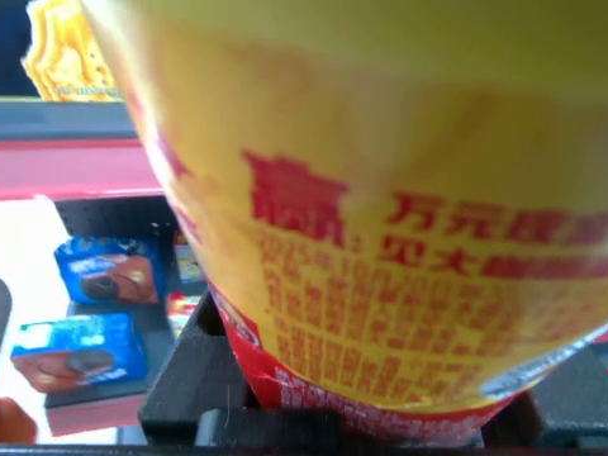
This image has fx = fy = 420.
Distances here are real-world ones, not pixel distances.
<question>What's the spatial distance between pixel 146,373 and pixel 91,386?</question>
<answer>6.2 cm</answer>
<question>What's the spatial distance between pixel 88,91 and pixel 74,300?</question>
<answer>39.8 cm</answer>
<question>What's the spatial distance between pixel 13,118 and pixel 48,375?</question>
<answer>34.6 cm</answer>
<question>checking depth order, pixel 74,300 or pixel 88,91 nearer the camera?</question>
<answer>Pixel 88,91</answer>
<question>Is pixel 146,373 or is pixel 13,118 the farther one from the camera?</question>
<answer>Pixel 146,373</answer>
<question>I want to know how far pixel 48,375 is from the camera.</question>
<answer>48.7 cm</answer>
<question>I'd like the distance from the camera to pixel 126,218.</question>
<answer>58.6 cm</answer>
